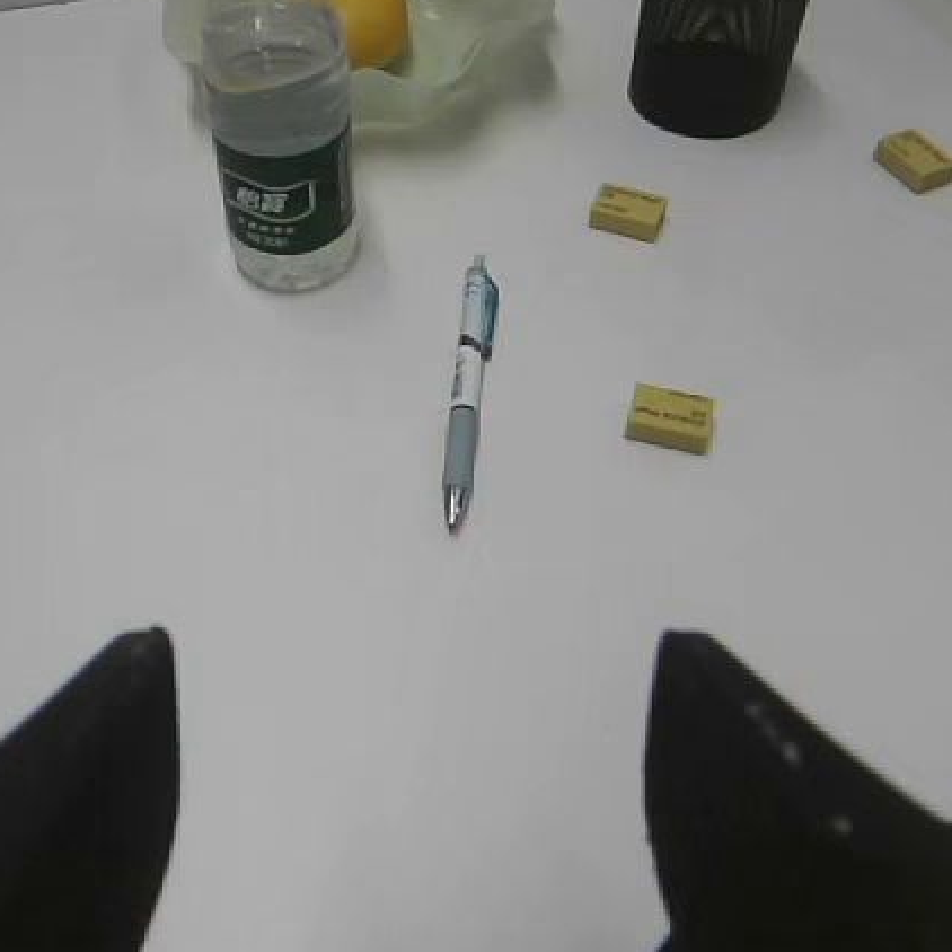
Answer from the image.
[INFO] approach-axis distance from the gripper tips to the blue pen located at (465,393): 32.5 centimetres
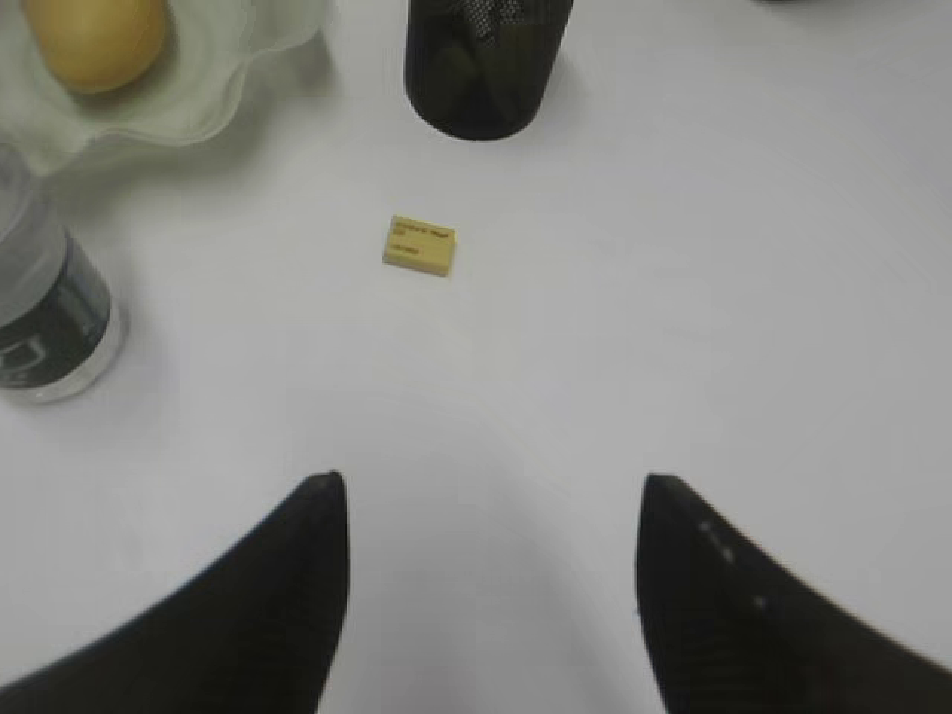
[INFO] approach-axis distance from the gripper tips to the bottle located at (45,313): 13.7 centimetres
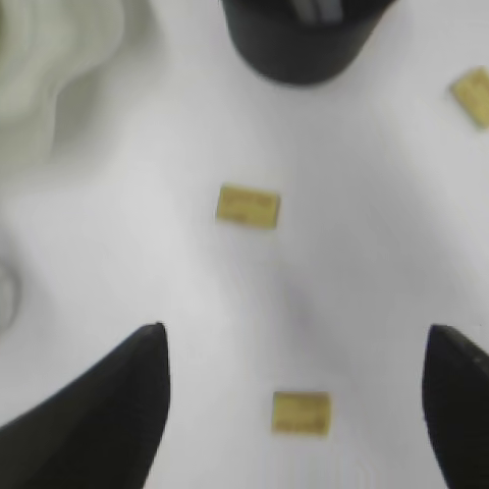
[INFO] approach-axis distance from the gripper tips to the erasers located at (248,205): 15.7 centimetres
